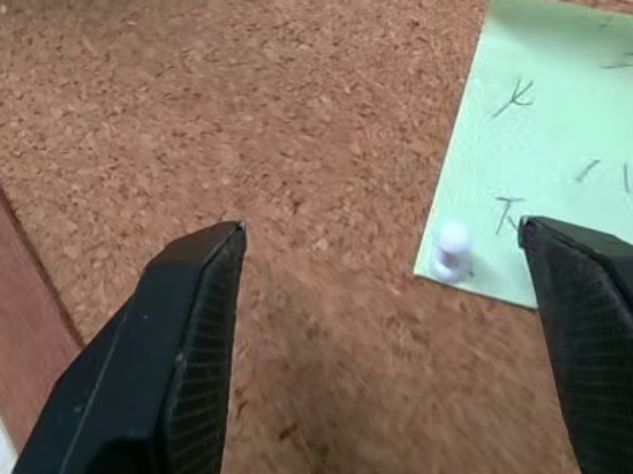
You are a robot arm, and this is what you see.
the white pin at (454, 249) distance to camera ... 0.116 meters
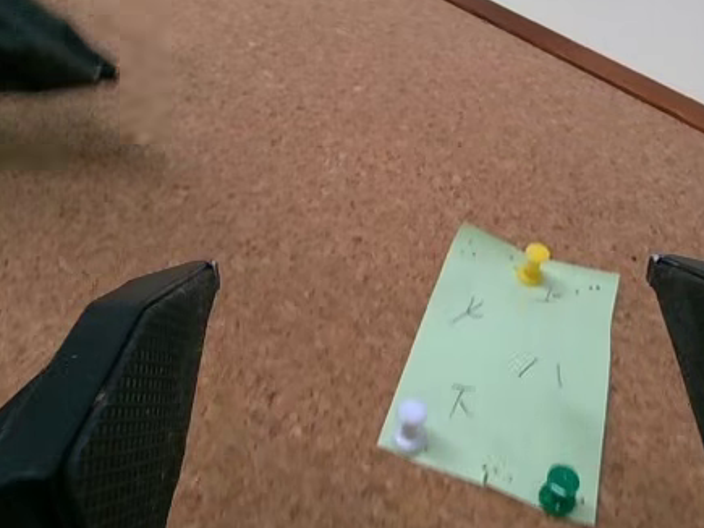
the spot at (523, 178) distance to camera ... 0.221 meters
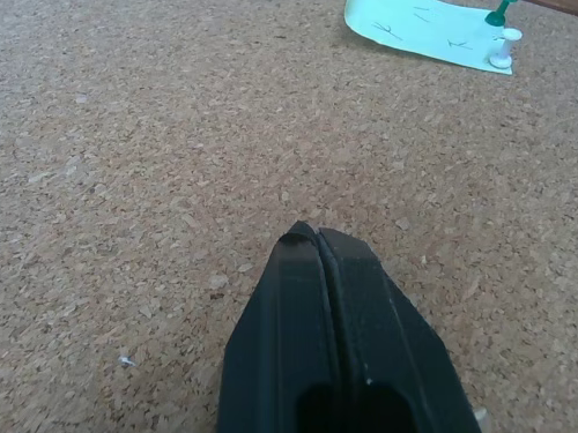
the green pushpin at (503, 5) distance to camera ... 0.184 meters
